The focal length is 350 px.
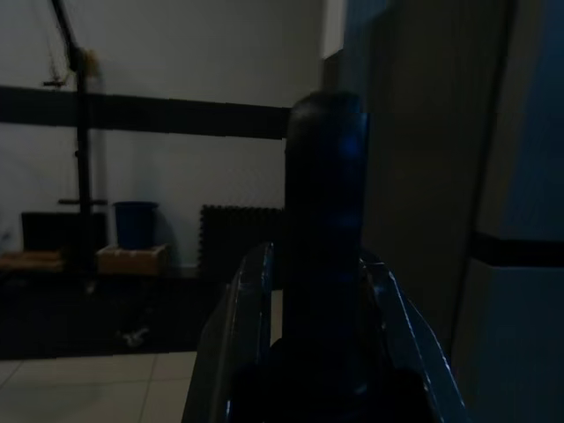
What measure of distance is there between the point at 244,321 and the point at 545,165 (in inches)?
19.94

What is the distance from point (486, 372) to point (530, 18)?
463mm

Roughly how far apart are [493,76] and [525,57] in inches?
1.81

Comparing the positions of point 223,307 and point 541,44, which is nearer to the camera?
point 223,307

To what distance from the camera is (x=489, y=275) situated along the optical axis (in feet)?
1.546

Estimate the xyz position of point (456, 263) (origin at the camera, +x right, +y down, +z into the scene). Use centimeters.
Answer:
(26.4, 7.6, 53.5)

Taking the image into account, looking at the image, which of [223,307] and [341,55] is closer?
[223,307]

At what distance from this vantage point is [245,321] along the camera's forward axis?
0.227ft

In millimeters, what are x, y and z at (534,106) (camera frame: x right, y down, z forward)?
(301, -130, 418)

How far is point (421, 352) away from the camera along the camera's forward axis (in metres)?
0.065

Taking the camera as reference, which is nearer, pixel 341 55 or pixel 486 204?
pixel 486 204

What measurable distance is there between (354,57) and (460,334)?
637 millimetres

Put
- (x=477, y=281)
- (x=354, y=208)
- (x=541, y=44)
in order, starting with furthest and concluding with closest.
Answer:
(x=477, y=281) > (x=541, y=44) > (x=354, y=208)

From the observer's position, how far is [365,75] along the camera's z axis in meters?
0.839

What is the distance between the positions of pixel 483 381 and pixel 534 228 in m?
0.226

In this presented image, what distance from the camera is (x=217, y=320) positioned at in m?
0.075

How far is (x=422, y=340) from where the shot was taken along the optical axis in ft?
0.223

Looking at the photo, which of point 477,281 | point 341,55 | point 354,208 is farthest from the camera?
point 341,55

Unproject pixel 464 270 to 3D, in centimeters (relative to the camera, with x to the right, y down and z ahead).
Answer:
(26.8, 8.3, 51.8)

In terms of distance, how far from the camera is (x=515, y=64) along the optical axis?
1.401 feet

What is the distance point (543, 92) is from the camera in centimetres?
41.5

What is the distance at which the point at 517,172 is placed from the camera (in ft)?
1.425
